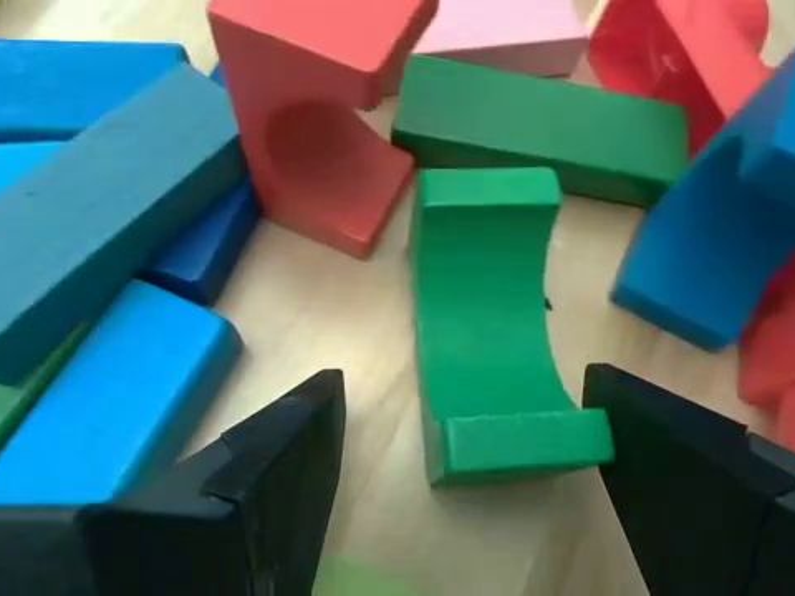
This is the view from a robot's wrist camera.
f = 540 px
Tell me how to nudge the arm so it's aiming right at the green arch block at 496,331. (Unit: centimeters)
Right: 0.9 cm / up: 1.0 cm.
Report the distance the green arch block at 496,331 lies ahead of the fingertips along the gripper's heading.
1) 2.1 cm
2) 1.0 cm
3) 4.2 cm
2
